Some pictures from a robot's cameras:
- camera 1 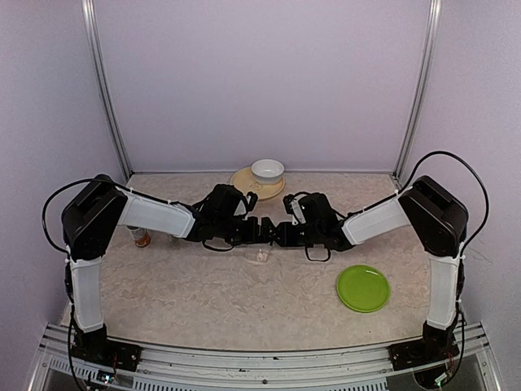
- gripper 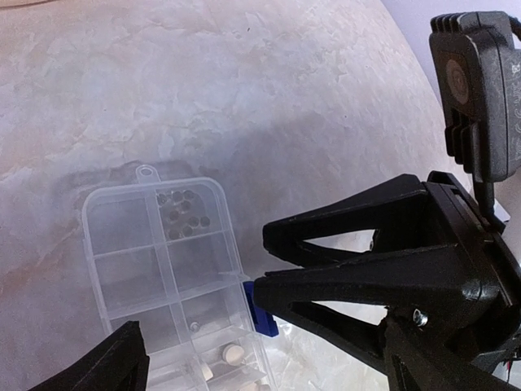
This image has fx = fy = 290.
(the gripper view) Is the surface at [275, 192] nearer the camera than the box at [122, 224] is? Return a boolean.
False
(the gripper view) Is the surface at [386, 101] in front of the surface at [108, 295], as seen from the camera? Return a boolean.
False
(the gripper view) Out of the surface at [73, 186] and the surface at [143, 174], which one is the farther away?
The surface at [143, 174].
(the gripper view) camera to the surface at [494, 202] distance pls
0.087m.
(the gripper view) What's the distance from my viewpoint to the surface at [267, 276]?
0.107m.
